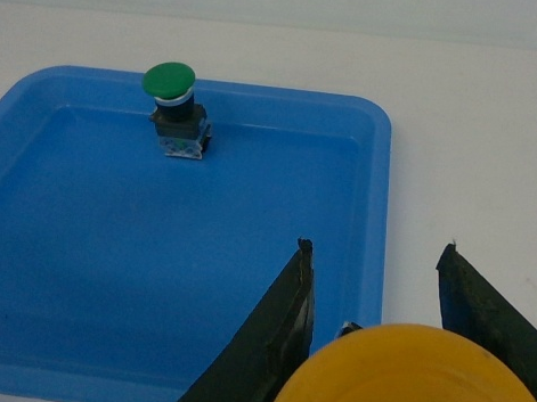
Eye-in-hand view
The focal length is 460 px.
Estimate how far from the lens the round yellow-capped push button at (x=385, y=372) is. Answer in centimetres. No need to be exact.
I'd say 6 cm.
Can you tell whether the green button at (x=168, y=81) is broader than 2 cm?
Yes
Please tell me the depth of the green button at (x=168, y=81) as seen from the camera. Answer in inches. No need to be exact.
Approximately 13 in.
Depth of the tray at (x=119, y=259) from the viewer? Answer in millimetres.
Around 321 mm.
